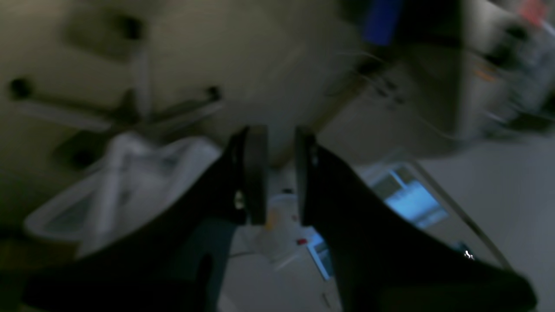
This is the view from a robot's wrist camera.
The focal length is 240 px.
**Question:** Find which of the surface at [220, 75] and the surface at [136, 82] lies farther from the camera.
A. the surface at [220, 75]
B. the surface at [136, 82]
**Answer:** A

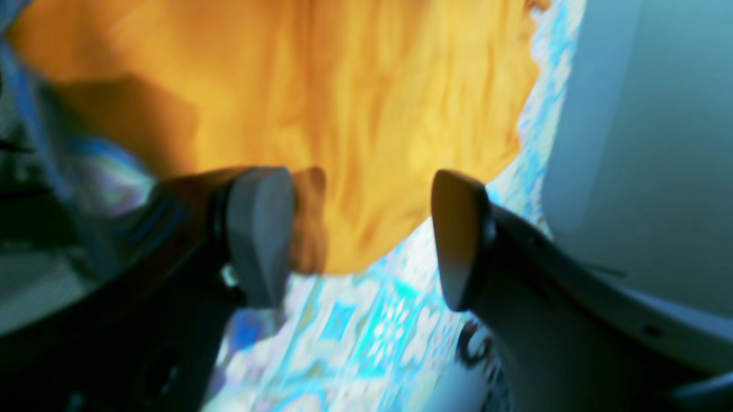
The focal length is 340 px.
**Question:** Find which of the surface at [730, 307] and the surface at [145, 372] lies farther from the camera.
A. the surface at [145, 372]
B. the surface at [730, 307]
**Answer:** B

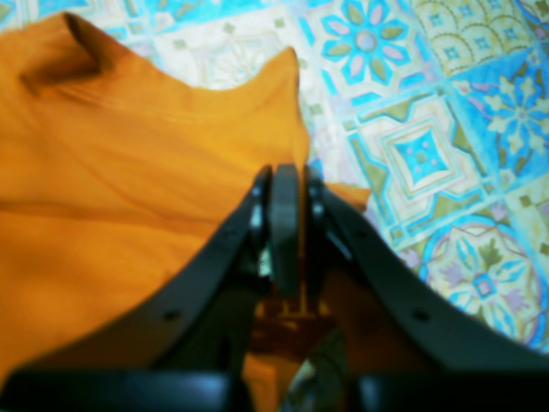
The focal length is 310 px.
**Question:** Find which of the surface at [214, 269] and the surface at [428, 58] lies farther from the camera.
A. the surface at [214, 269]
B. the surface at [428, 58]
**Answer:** B

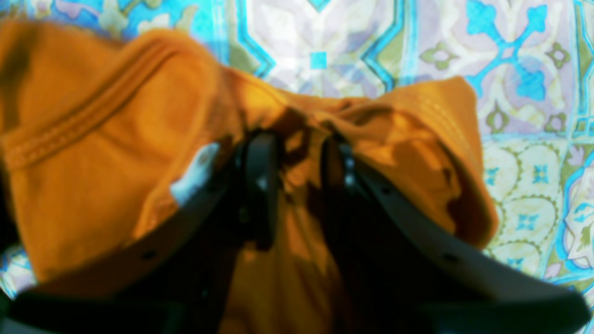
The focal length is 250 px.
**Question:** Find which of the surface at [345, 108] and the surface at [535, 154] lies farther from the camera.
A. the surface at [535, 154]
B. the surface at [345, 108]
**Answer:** A

